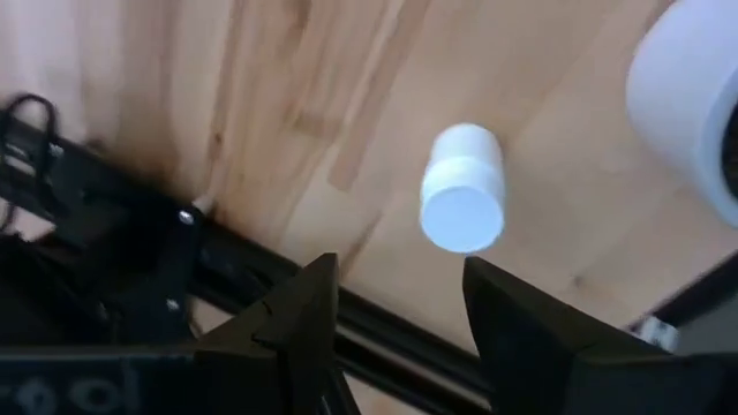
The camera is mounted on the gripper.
<question>Which is nearer to the camera, would you say: pixel [427, 90] or pixel [394, 254]?
[A] pixel [394, 254] [B] pixel [427, 90]</question>
<answer>B</answer>
<question>Which is nearer to the camera, would you say: pixel [414, 35] or pixel [221, 191]?
[A] pixel [414, 35] [B] pixel [221, 191]</question>
<answer>A</answer>
<question>Under 40 centimetres from the camera, pixel [638, 247]?
[A] No [B] Yes</question>
<answer>B</answer>
<question>Estimate how far from the lens pixel [81, 284] is.
[A] 34.1 centimetres [B] 16.3 centimetres [C] 11.2 centimetres [D] 23.6 centimetres</question>
<answer>D</answer>
